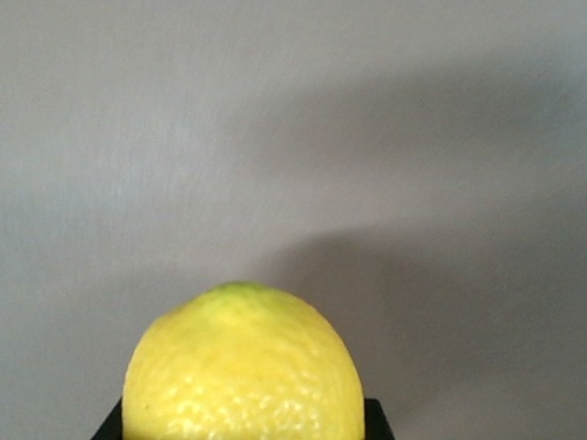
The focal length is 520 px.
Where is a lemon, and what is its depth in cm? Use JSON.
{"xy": [244, 393], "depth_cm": 11.3}
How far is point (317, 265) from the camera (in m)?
0.190
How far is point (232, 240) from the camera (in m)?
0.191
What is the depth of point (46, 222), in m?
0.196
